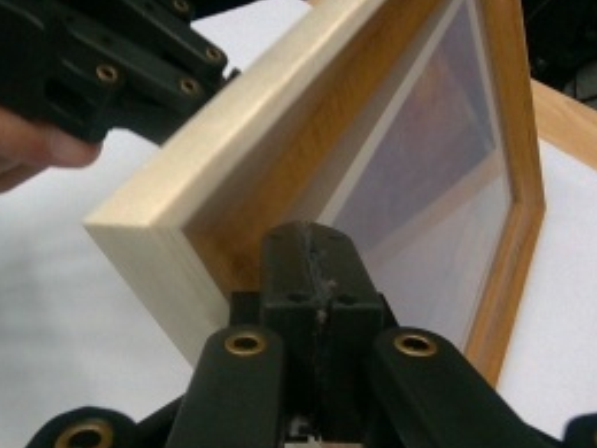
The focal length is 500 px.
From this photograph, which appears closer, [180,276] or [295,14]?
[180,276]

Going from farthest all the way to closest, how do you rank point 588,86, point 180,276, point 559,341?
point 588,86 → point 559,341 → point 180,276

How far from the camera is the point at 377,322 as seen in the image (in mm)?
77

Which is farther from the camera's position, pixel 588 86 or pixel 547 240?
pixel 588 86

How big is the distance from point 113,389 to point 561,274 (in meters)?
0.265

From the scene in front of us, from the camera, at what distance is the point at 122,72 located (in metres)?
0.122

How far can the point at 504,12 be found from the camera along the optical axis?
0.920 ft

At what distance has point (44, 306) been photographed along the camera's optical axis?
0.929 ft

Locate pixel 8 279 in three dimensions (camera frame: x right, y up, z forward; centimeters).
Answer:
(-18.3, -3.4, 29.6)

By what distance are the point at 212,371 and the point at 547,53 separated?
1683mm

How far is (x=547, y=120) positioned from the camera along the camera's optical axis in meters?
0.452

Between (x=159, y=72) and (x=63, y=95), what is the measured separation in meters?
0.025

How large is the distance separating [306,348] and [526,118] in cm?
28.1

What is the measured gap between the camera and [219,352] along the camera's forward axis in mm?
69

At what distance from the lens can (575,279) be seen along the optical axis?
0.308 m

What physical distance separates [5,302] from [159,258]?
0.829 ft

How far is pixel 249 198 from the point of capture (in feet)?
0.342

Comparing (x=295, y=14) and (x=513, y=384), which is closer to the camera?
(x=513, y=384)

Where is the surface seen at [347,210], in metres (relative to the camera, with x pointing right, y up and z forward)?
(0.015, 0.004, 0.164)

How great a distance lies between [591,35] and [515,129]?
1507mm

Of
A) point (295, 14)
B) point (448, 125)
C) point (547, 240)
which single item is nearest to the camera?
point (448, 125)

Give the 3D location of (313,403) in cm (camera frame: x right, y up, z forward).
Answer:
(0.2, -2.9, 8.1)

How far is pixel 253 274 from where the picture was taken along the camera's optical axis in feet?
0.344
